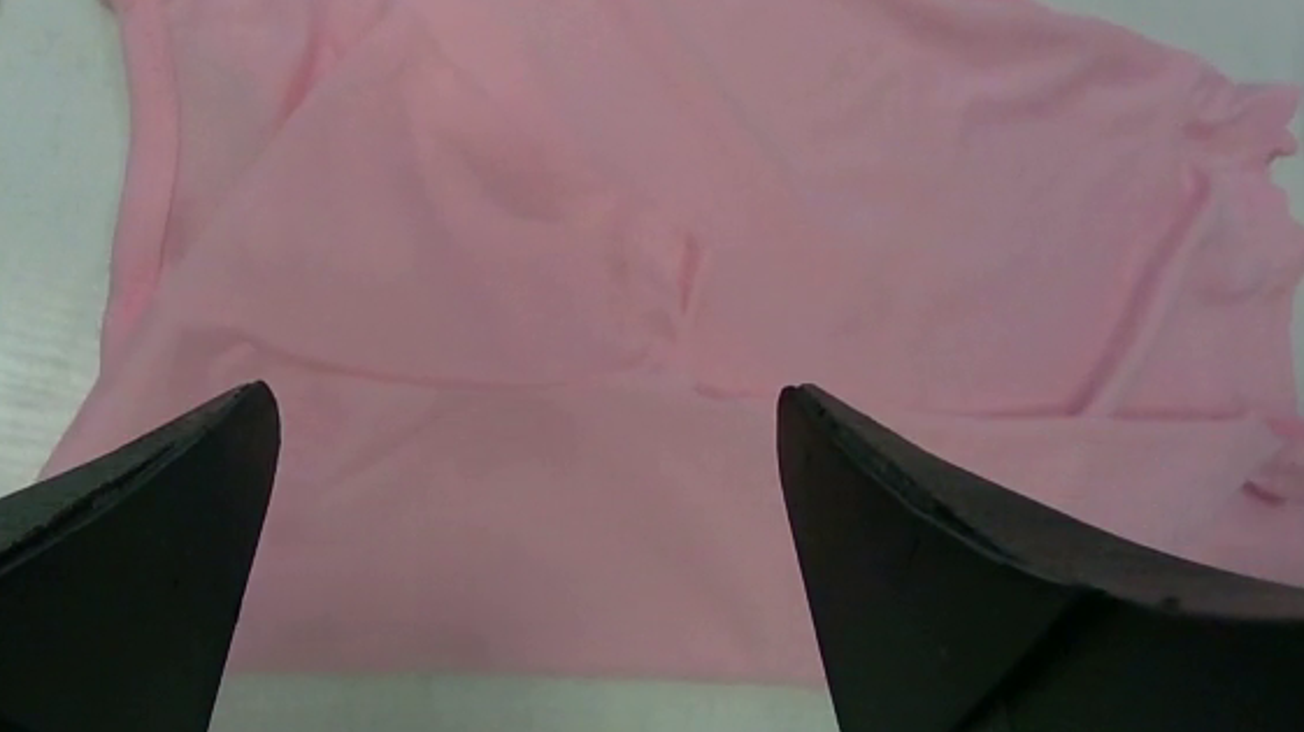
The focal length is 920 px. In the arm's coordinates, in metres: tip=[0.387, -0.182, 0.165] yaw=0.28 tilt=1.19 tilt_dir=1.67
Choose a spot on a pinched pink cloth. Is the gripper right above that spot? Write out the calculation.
Pinched pink cloth: pixel (556, 135)
Where the gripper would land: (352, 467)
Gap right in the image ≈ 0.064 m
Gap up in the image ≈ 0.121 m
Image right, in the arm's axes = (cos(yaw), sin(yaw)) = (cos(0.28), sin(0.28)) = (0.961, 0.276)
Image up, in the arm's axes = (-sin(yaw), cos(yaw)) = (-0.276, 0.961)
Move = gap right * image right + gap up * image up = 0.064 * (0.961, 0.276) + 0.121 * (-0.276, 0.961) = (0.028, 0.134) m
Target = tip + move = (0.387, -0.182) + (0.028, 0.134) = (0.415, -0.048) m
Distance to move = sqrt(0.028^2 + 0.134^2) = 0.137 m
Lined up (within 0.02 m)? 0.137 >= 0.02, so no
